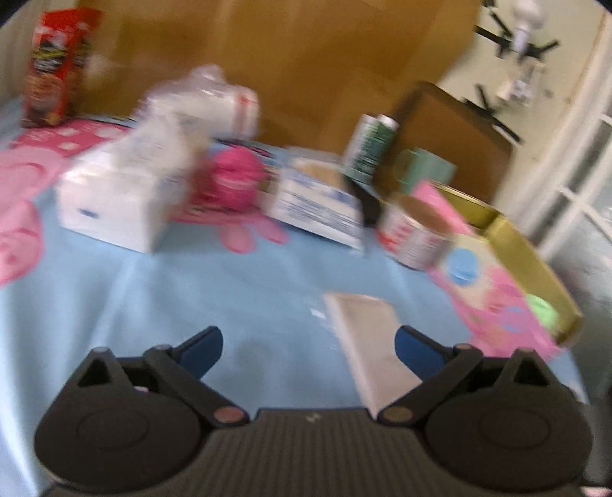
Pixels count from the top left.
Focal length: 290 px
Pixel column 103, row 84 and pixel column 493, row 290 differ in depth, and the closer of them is pixel column 493, row 290.
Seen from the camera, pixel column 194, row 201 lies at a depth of 250 millimetres.
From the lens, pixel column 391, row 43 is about 383 millimetres away.
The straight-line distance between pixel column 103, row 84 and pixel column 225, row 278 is 496 millimetres.
